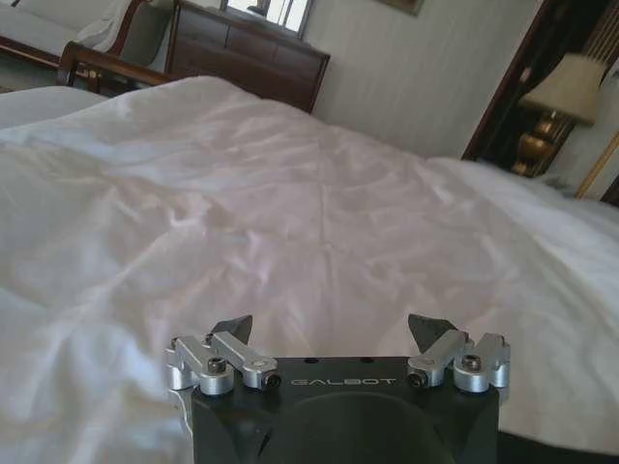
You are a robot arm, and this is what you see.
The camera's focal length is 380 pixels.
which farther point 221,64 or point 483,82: point 483,82
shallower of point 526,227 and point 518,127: point 526,227
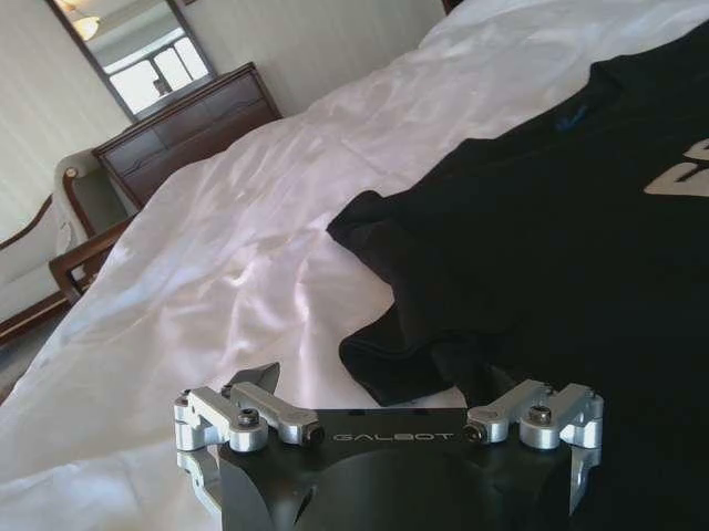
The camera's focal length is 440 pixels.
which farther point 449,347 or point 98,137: point 98,137
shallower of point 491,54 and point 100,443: point 100,443
